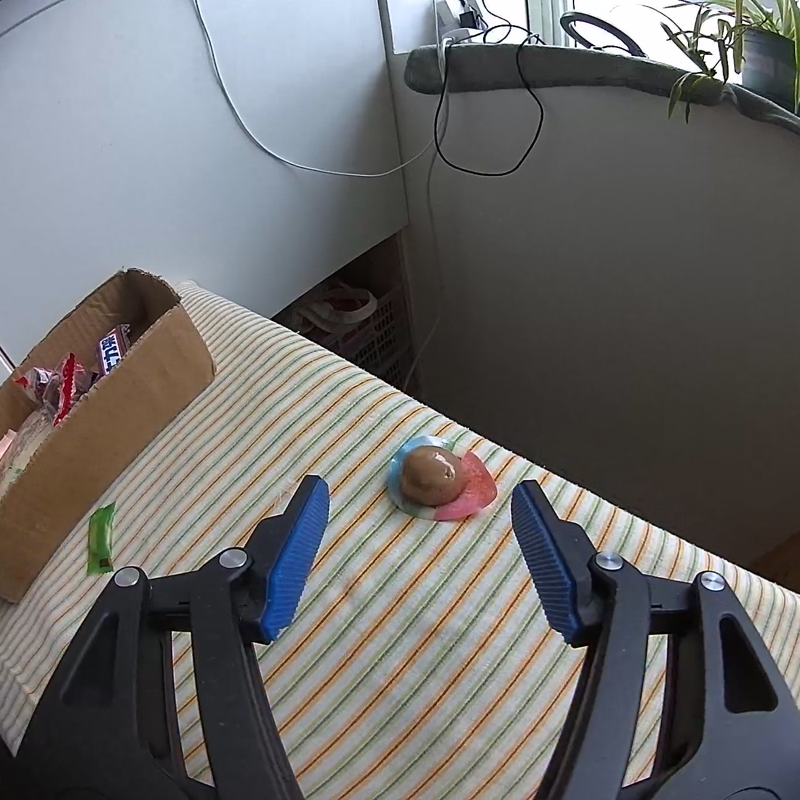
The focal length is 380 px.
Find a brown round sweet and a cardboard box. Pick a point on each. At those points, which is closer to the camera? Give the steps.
Brown round sweet: at (432, 476), depth ≈ 15.7 cm
Cardboard box: at (166, 368), depth ≈ 19.3 cm
Comparison: 15.7 < 19.3
Closer: brown round sweet
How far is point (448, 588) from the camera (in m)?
0.137
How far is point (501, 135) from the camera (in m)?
0.410
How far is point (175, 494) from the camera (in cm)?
17.5
